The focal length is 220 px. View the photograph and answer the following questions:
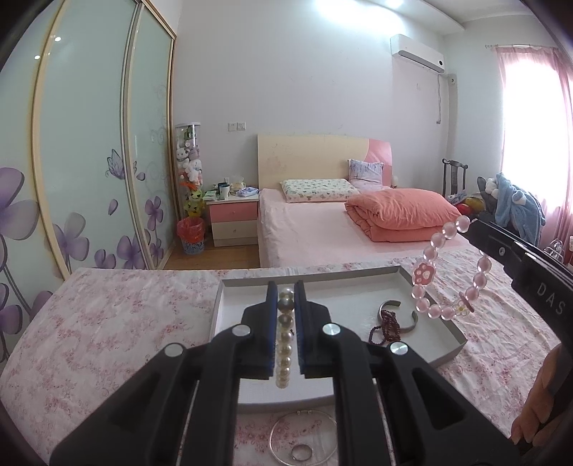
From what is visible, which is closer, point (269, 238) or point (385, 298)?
point (385, 298)

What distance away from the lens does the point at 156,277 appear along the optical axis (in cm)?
38.3

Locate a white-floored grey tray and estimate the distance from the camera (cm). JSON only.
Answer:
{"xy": [229, 315], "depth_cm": 30.4}

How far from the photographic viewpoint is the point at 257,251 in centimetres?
195.7

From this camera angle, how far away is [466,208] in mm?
1662

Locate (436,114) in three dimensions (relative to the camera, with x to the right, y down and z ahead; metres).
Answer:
(2.034, -1.604, 2.120)

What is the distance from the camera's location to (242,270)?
422 millimetres

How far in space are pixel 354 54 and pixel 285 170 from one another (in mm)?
1593

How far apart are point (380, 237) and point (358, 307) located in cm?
97.2

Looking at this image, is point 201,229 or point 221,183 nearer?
point 201,229

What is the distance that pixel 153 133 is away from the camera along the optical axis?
146.7cm

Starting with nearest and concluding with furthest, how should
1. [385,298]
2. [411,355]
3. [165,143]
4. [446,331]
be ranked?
[411,355] → [446,331] → [385,298] → [165,143]

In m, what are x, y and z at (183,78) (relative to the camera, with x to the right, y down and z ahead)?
(-1.026, -1.555, 1.615)

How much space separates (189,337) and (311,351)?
0.855ft

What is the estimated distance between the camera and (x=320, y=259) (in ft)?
3.438

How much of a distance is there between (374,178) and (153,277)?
2.203m

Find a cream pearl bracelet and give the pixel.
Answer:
[284, 344]

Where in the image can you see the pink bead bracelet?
(444, 272)

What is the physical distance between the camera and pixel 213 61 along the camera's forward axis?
5.258ft

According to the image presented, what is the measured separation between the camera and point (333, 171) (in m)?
2.167
